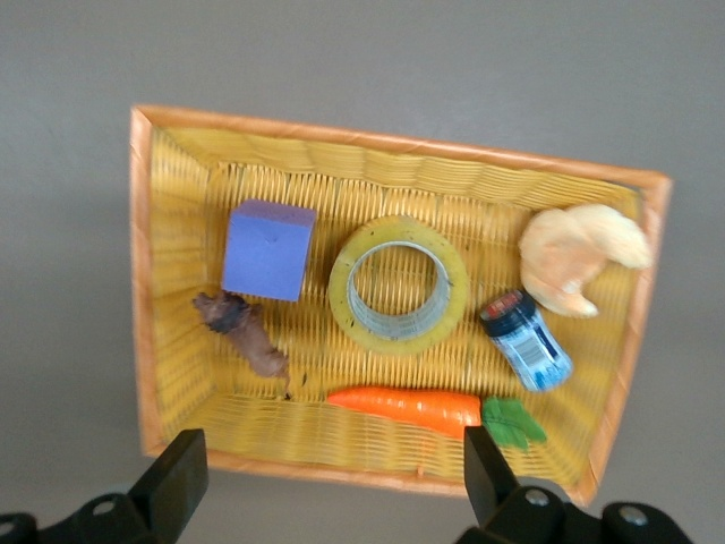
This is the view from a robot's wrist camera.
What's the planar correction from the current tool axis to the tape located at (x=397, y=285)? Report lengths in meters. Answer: Move the gripper 0.042 m right and 0.022 m up.
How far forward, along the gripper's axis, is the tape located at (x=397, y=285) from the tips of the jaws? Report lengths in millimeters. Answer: Roughly 240 mm ahead of the tips.
